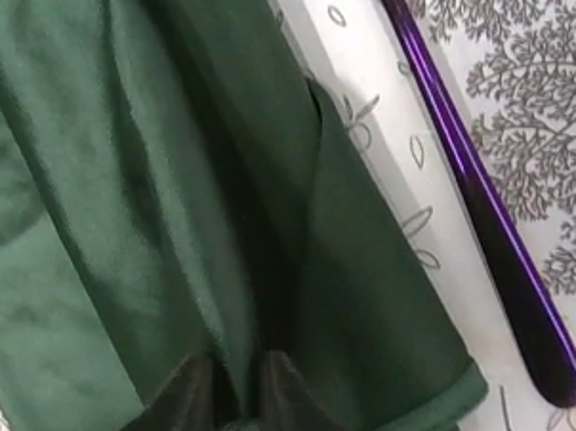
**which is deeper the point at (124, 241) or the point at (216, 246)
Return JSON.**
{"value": "point at (124, 241)"}

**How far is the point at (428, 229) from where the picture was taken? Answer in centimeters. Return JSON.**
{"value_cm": 18.4}

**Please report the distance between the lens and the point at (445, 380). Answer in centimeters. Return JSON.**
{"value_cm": 17.4}

